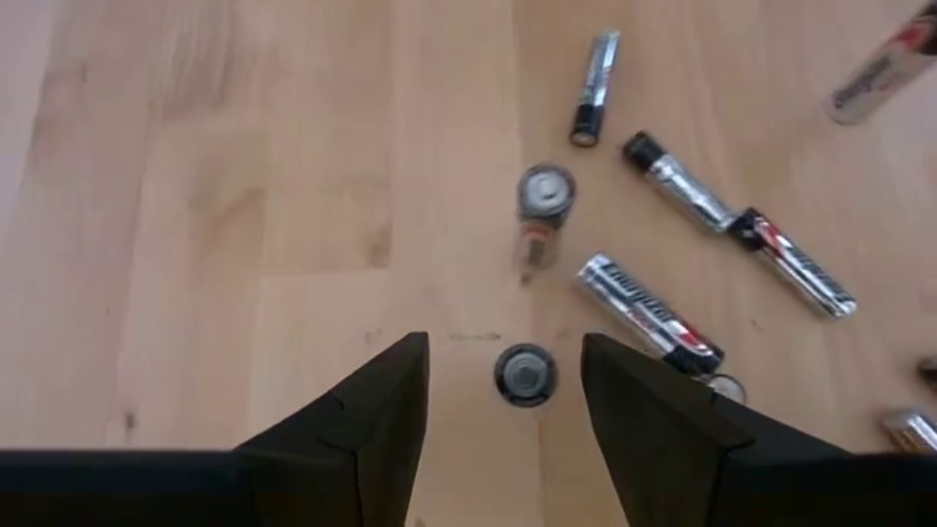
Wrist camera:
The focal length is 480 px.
<question>A curtain drawn sideways across the camera's view hides the silvery battery seen at (x=905, y=53) sooner than the small dark battery seen at (x=590, y=110). Was it drawn from the right or left?</question>
<answer>right</answer>
<question>If this photo were flipped horizontally, left to right, would the small dark battery seen at (x=590, y=110) be on the right or left side of the silvery battery seen at (x=905, y=53)?</question>
<answer>right</answer>
